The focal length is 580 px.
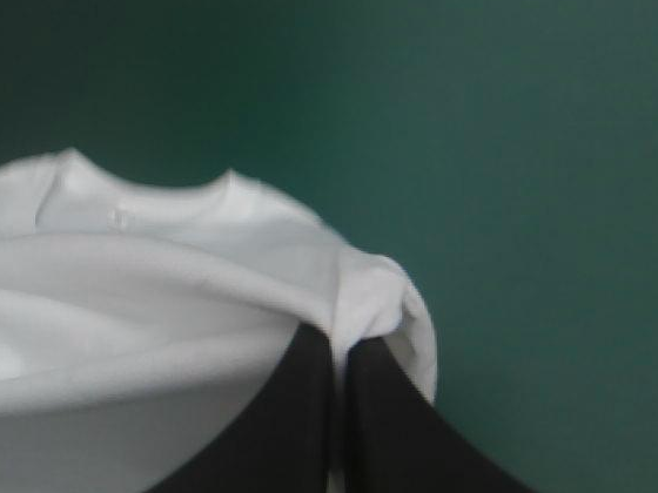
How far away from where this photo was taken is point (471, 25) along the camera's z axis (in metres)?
0.458

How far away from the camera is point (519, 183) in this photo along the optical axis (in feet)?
1.391

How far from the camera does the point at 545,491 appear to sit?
37.7 cm

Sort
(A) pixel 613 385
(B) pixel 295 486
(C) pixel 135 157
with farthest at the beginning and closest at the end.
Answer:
1. (C) pixel 135 157
2. (A) pixel 613 385
3. (B) pixel 295 486

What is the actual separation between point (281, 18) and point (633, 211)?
0.317 metres

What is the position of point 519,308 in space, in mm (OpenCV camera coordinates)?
(131, 42, 404)

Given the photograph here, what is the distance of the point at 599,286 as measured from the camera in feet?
1.309

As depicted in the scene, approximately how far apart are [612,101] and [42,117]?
0.462m

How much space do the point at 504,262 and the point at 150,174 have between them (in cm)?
28.5

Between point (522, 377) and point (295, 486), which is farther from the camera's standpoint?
point (522, 377)

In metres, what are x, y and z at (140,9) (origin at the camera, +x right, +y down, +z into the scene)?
(-0.169, -0.212, 0.511)

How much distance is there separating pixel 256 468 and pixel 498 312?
0.359 meters

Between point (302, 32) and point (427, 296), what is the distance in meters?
0.244

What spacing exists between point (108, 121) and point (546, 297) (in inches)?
14.71

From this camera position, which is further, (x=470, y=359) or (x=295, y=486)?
(x=470, y=359)

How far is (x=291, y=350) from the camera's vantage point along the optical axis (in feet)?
0.338

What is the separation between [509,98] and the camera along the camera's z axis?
44.0 centimetres

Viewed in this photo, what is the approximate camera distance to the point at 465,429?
15.46 inches

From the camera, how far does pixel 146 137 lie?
1.575 feet

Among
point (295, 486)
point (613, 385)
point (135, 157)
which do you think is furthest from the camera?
point (135, 157)

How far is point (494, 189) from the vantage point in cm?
42.6

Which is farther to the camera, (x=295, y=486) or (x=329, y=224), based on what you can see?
(x=329, y=224)

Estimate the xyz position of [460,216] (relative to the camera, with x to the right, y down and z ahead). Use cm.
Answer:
(9.6, -2.2, 42.6)
